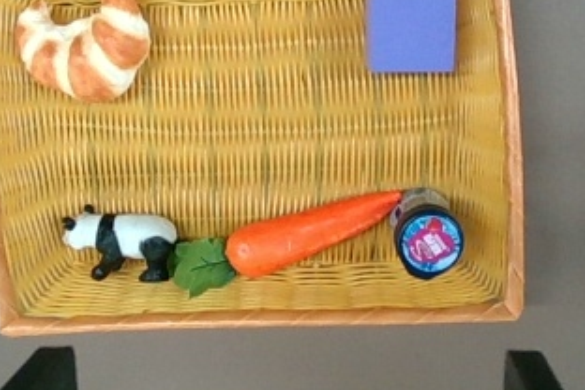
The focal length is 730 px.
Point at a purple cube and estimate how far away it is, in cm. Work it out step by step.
Location: (411, 17)
Opposite edges: (366, 29), (454, 29)
Size in pixels = 454 - 366 = 88 px
True size: about 6.2 cm
Distance from the camera = focal length * true size / size in pixels = 730 * 6.2 / 88 = 51.4 cm
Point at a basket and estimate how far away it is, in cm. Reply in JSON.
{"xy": [257, 115], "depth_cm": 58.4}
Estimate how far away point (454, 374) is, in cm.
60.5
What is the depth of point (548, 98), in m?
0.586
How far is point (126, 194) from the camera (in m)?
0.589
